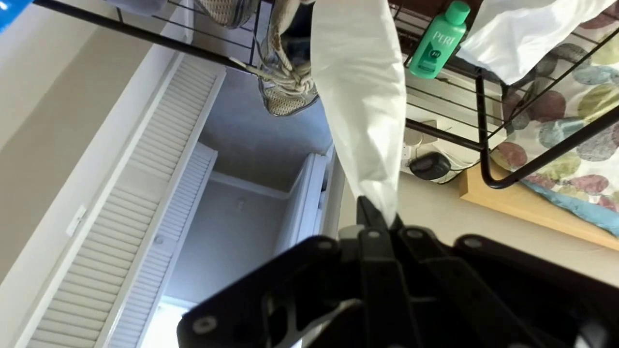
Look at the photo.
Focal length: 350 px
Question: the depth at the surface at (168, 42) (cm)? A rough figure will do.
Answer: 52

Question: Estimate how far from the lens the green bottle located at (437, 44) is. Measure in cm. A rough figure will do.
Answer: 42

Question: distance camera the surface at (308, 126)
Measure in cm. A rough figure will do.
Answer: 245

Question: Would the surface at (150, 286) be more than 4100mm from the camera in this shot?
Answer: nope

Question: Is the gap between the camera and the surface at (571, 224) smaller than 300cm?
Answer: yep

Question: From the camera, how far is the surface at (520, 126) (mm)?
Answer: 1311

